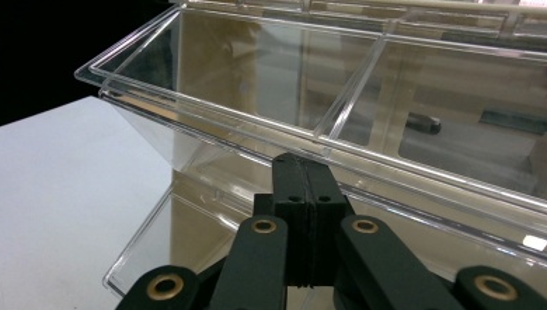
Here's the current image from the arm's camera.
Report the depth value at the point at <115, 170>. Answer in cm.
The distance from the camera to the point at <115, 170> is 45.2 cm.
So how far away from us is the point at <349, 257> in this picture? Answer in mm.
The z-distance from the camera to the point at <349, 257> is 66 mm.
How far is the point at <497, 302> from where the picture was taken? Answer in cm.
The z-distance from the camera to the point at <497, 302> is 5.1 cm.
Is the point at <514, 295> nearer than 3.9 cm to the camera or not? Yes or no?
no
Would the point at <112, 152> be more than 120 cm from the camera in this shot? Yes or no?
no
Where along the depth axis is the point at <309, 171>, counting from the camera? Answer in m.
The depth of the point at <309, 171> is 0.099 m.
